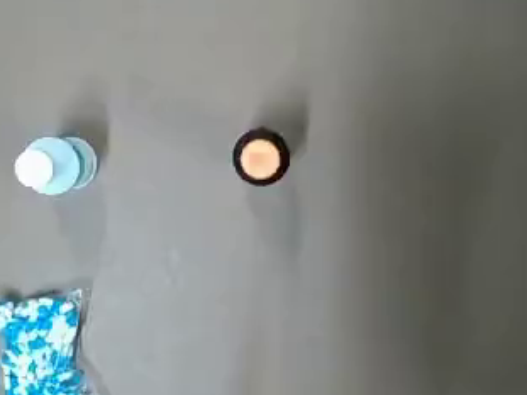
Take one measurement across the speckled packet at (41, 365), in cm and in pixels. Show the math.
Actual size ~ 7.1 cm
Opposite edges: (3, 372), (78, 360)
Apparent size = sqrt((78 - 3)**2 + (372 - 360)**2) = 76 px
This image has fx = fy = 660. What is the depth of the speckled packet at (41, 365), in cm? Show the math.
Depth = focal length * actual size / apparent size = 660 * 7.1 / 76 = 61.7 cm
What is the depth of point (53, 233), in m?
0.596
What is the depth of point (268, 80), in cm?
57.1
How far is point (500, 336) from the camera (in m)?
0.585
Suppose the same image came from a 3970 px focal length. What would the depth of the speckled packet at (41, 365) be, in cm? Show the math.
Depth = focal length * actual size / apparent size = 3970 * 7.1 / 76 = 370.9 cm
